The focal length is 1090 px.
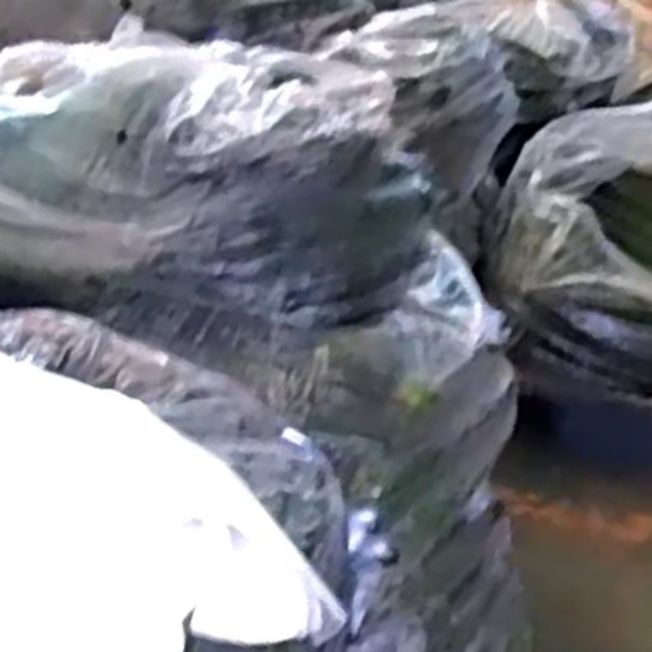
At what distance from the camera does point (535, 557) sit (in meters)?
1.597

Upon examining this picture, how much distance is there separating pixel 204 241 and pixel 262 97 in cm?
18.4

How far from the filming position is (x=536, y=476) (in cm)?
161.2

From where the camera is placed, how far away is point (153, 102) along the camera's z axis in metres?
0.961

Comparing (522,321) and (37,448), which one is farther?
(522,321)

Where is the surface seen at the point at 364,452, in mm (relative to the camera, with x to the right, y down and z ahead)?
(32, 105, 897)

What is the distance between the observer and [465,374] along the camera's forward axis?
1000mm

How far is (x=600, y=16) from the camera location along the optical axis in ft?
7.261

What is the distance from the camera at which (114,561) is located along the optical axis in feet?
2.149

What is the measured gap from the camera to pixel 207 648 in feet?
2.043

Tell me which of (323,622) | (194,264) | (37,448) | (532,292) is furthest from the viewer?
(532,292)

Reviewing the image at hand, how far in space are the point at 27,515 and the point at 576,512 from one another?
42.44 inches

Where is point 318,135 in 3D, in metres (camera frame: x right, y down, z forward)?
(-0.007, -0.164, 0.944)

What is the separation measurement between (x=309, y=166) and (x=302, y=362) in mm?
169

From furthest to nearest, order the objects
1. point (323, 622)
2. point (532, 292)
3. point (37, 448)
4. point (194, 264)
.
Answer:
point (532, 292)
point (194, 264)
point (37, 448)
point (323, 622)

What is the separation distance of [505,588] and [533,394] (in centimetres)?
54.3

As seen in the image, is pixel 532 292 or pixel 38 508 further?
pixel 532 292

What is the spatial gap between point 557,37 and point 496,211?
0.481 metres

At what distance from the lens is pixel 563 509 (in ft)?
5.242

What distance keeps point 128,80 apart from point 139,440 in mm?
370

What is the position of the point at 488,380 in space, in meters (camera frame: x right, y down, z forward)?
(0.154, 0.052, 1.042)

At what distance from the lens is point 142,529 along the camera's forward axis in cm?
67.3

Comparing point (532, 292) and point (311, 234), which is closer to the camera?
point (311, 234)
